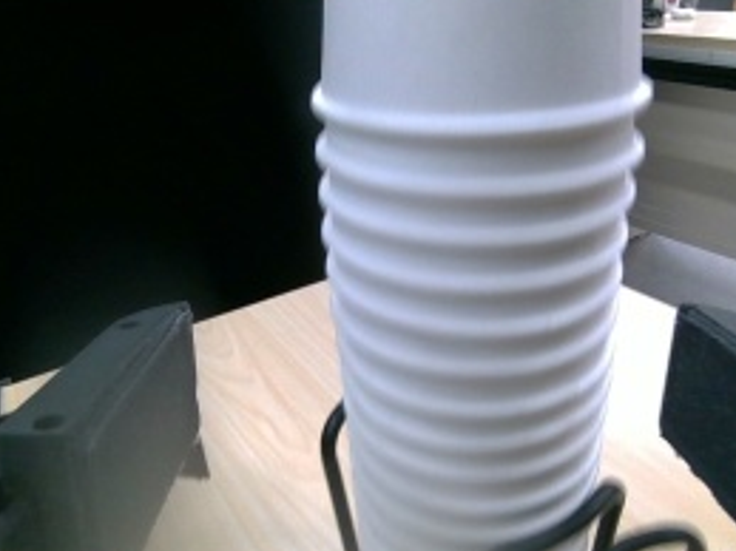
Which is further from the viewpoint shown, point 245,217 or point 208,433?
point 245,217

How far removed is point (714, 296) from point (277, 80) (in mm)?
1286

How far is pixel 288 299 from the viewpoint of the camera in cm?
59.0

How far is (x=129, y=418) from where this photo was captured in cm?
7.5

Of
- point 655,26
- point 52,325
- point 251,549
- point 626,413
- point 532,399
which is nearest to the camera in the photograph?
point 532,399

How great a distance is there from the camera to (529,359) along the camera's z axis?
0.506ft

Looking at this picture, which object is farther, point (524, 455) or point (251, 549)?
point (251, 549)

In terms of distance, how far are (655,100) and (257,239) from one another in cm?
104.8

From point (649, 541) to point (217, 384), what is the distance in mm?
359

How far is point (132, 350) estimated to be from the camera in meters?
0.083

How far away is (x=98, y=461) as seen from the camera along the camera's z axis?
0.218 feet

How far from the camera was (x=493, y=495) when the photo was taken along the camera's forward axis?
17.4cm

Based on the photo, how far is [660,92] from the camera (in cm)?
152.0

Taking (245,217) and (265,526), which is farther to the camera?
(245,217)

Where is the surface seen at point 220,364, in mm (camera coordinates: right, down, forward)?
(-120, 73, 502)

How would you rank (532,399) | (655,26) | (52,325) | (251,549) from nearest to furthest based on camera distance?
(532,399) < (251,549) < (52,325) < (655,26)

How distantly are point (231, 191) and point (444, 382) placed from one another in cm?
107.4

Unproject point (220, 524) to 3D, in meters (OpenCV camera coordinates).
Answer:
(-0.086, 0.145, 0.356)

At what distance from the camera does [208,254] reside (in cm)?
120.6

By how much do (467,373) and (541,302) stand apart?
2.6 cm

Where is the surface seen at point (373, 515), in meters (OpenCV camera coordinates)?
(0.002, 0.080, 0.201)

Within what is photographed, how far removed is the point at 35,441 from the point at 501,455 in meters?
0.130

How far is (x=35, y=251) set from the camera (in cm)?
109.0
